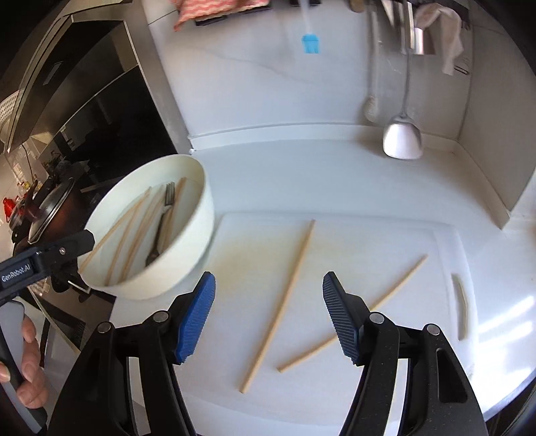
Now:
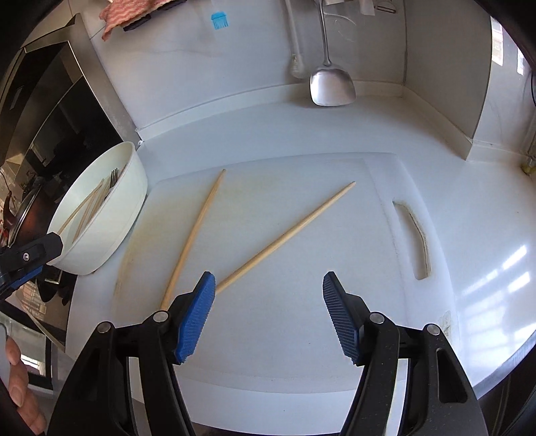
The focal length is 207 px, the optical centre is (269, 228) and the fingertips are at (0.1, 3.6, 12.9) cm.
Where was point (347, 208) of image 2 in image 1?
[421, 280]
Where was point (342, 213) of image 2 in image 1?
[417, 285]
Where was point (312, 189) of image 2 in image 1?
[395, 259]
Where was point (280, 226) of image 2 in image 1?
[372, 293]
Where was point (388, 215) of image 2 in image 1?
[448, 288]
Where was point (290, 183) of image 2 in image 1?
[377, 248]
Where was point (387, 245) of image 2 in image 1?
[444, 313]
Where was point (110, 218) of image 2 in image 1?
[181, 252]
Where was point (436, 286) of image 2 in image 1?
[469, 341]
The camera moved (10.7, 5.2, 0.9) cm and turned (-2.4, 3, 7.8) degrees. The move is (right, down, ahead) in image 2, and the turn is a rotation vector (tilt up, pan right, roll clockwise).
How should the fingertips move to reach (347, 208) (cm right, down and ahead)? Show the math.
Match in image 1: (421, 280)
Lens distortion: too large to triangulate
Depth by eye ≈ 20.9 cm
Right of the camera ≈ 8.3 cm
Down from the camera ≈ -2.2 cm
Offset = (right, down, depth) - fingertips = (8.3, -2.2, 20.9) - (0.1, 3.6, 12.9) = (8.2, -5.8, 8.0) cm
Would the fingertips close on that exact spot? no
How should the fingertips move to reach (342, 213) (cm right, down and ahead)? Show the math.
Match in image 1: (417, 285)
Lens distortion: too large to triangulate
Depth by eye ≈ 20.6 cm
Right of the camera ≈ 7.6 cm
Down from the camera ≈ -1.6 cm
Offset = (right, down, depth) - fingertips = (7.6, -1.6, 20.6) - (0.1, 3.6, 12.9) = (7.5, -5.2, 7.7) cm
Would the fingertips close on that exact spot? no
